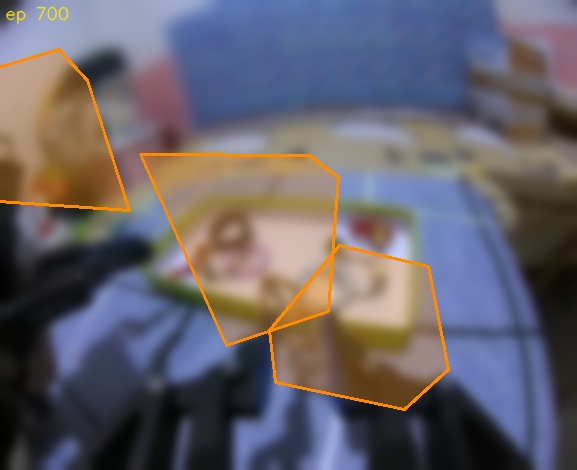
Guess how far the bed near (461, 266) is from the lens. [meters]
About 0.208 m.
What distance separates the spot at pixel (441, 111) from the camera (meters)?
About 1.076 m.
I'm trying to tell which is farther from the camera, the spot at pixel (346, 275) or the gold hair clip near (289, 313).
The spot at pixel (346, 275).
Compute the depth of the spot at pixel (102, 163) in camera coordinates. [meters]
About 0.869 m.
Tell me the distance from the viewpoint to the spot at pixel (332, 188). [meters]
About 0.373 m.
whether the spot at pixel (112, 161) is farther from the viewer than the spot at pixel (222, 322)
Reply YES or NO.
YES.
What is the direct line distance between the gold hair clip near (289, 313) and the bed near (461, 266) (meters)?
About 0.193 m.
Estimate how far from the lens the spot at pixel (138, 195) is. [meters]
About 0.718 m.
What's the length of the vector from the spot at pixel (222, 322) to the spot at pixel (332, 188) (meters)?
About 0.255 m.
